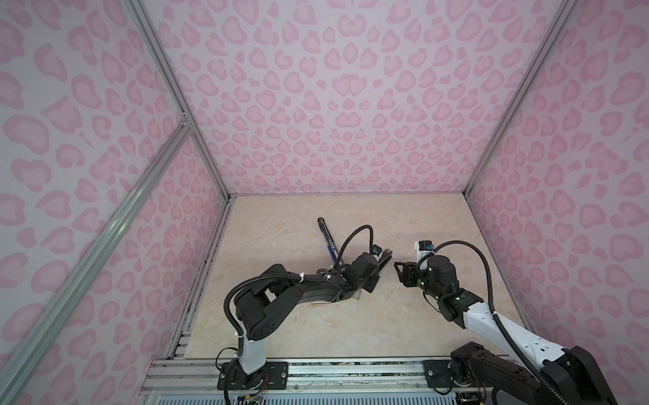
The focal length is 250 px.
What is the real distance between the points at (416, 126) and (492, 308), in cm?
71.6
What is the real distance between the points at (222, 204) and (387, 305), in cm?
90.1
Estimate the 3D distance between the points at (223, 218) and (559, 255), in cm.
127.9
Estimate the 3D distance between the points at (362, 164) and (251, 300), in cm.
80.3
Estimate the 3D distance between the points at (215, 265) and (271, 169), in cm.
47.2
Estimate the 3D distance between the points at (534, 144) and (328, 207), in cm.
80.5
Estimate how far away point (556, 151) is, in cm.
78.7
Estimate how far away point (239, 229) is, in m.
1.10
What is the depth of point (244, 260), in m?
1.00
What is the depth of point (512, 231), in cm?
98.7
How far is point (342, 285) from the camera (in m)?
0.66
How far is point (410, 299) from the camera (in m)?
0.90
